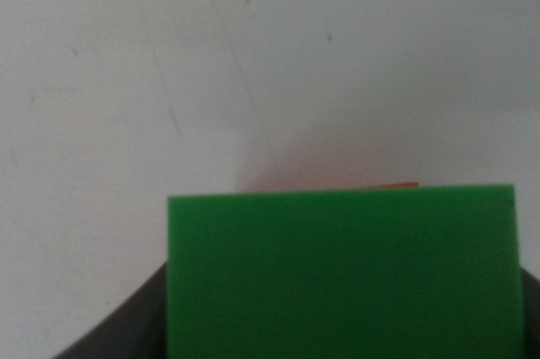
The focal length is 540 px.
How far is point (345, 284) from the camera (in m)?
0.08
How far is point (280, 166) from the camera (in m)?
0.17
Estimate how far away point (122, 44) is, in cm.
17.3
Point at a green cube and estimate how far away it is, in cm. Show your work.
Location: (339, 276)
Endpoints: (167, 271), (521, 271)
Apparent size = 521 - 167 = 354 px
Actual size ≈ 5.6 cm
Depth = focal length * actual size / apparent size = 540 * 5.6 / 354 = 8.5 cm
